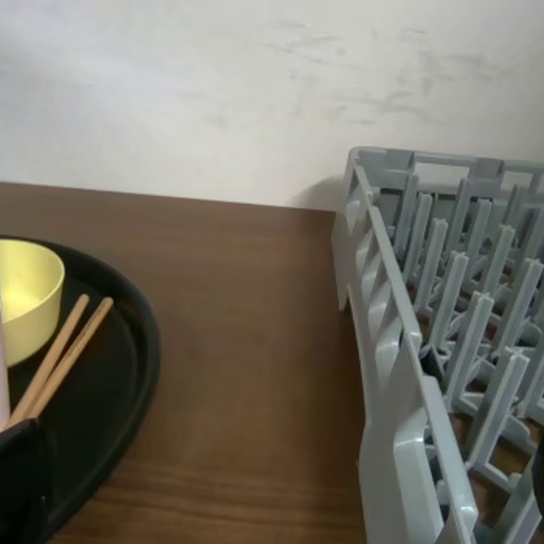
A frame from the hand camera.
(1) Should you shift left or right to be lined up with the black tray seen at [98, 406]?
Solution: left
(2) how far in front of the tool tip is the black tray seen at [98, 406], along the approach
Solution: 0.179 m
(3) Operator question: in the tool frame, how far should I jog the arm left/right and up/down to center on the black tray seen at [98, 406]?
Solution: left by 0.124 m and down by 0.144 m
